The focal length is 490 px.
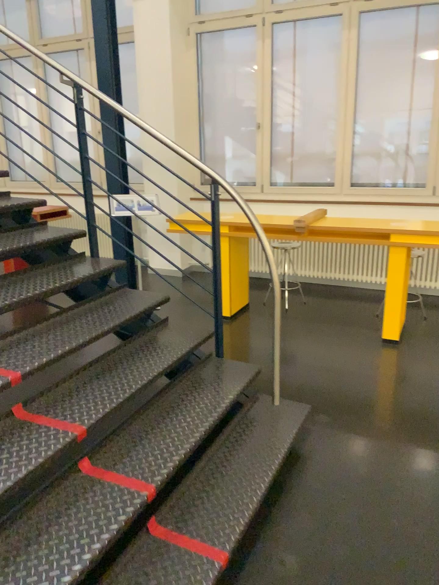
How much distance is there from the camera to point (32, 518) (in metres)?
1.59

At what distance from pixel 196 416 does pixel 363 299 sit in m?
3.02

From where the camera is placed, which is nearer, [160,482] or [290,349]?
[160,482]

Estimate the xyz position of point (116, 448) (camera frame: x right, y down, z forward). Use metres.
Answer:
(-0.41, 0.66, 1.98)

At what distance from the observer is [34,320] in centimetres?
235

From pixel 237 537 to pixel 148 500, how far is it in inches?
16.5

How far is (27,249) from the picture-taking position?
9.61 feet

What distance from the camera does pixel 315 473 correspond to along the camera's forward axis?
2.31 metres

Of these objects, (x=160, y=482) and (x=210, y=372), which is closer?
(x=160, y=482)

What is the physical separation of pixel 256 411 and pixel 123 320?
2.81ft

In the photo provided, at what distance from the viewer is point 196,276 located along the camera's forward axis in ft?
9.30

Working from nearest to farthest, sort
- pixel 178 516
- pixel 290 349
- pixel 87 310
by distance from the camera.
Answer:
1. pixel 178 516
2. pixel 87 310
3. pixel 290 349

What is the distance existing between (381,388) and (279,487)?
116cm

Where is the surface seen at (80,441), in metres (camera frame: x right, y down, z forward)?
(-0.59, 0.66, 2.09)

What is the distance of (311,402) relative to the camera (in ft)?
9.63

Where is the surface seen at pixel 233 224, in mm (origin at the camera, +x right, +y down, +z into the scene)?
(128, -539, 4227)

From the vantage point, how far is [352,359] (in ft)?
11.5

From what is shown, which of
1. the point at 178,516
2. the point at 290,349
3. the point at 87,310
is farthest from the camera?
the point at 290,349

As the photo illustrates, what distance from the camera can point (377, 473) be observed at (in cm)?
231

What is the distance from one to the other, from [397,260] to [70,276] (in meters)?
2.31

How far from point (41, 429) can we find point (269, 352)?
6.83 ft

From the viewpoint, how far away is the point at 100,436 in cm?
221
